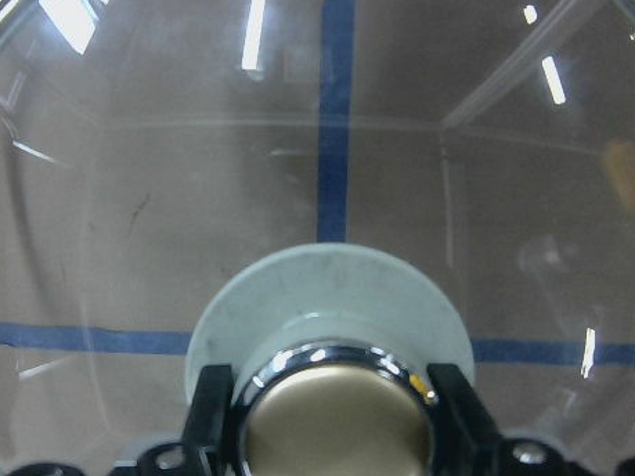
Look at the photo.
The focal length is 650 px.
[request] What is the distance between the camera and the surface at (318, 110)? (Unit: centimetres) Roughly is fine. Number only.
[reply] 23
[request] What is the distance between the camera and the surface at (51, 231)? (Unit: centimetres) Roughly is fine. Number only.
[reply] 25
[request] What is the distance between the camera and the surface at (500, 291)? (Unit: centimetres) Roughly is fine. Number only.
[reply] 25
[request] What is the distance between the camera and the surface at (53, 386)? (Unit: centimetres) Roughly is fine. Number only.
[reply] 27
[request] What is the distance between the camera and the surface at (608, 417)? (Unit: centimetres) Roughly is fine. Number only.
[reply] 27
